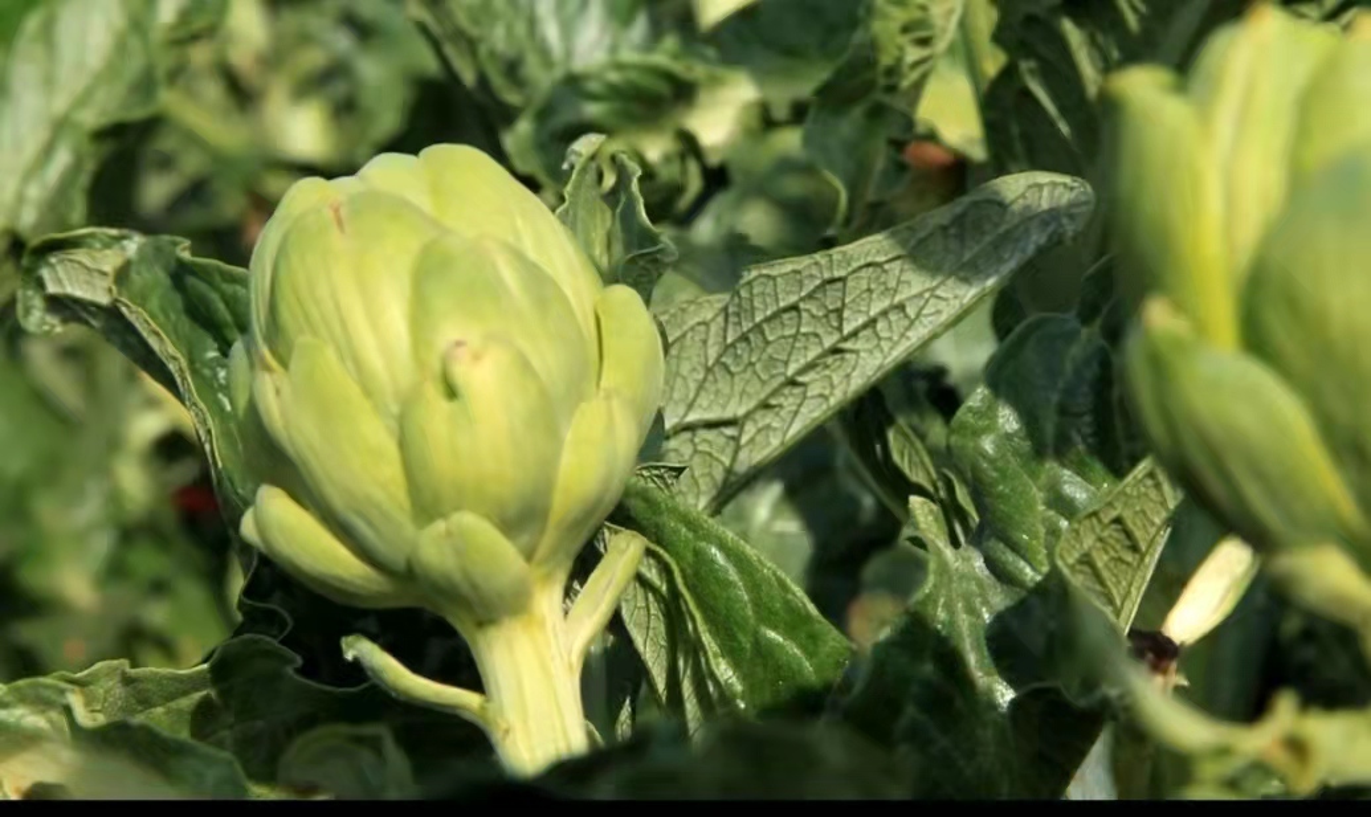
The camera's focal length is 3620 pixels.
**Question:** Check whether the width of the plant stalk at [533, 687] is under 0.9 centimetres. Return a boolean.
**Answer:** false

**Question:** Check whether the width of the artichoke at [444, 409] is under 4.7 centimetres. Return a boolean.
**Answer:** false

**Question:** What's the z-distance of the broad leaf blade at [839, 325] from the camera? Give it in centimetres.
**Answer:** 87.8 centimetres or so.

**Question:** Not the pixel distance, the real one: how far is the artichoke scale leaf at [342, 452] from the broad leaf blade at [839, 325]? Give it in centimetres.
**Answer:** About 19.5 centimetres.

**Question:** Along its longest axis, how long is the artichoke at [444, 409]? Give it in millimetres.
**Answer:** Maybe 125 millimetres.

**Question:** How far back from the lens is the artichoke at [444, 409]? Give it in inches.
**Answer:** Close to 27.9 inches.

